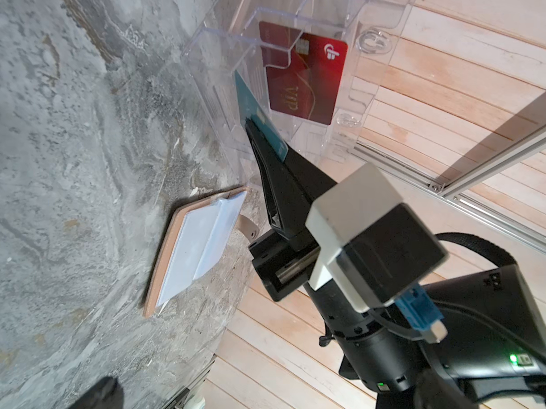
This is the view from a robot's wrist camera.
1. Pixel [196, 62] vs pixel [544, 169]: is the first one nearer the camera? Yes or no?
yes
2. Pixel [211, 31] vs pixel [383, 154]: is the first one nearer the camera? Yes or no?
yes
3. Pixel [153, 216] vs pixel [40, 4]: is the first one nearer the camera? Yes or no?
no
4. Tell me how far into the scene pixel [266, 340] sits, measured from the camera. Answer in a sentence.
Pixel [266, 340] appears at a camera distance of 0.876 metres.
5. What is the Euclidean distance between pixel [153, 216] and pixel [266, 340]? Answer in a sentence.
Between pixel [153, 216] and pixel [266, 340], the distance is 0.761 metres.
